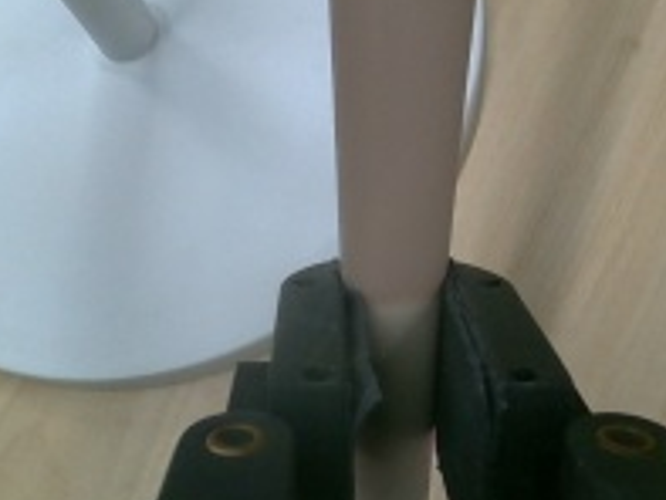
From the camera, how far is the spot at pixel column 160, row 204? Give it in centimetres.
20.5cm

Estimate the camera's range to the spot at pixel column 620, row 76. Give it in centimetres.
21.0cm

How far is it from the spot at pixel column 160, row 204 over to the spot at pixel column 616, row 457? Give it in centimetres.
16.0cm

What is the depth value of the spot at pixel column 616, row 437? Give it in centimetres.
7.1cm

distance from camera to the spot at pixel column 52, row 160? Give it in centimetres.
21.3cm

